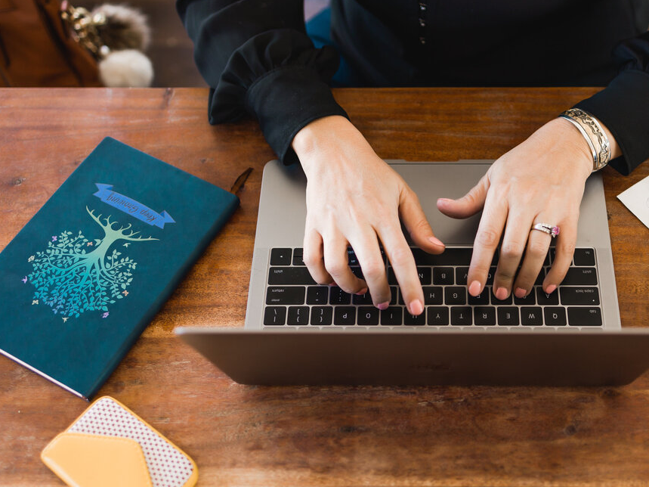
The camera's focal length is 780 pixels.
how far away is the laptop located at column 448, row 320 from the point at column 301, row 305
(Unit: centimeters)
10.9
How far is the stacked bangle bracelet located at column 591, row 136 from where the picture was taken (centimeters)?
61.4
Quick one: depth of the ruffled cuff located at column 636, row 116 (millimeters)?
622
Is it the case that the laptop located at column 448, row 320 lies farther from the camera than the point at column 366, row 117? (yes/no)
No
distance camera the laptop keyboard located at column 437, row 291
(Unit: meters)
0.576
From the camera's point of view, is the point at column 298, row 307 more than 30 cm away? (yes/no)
Yes
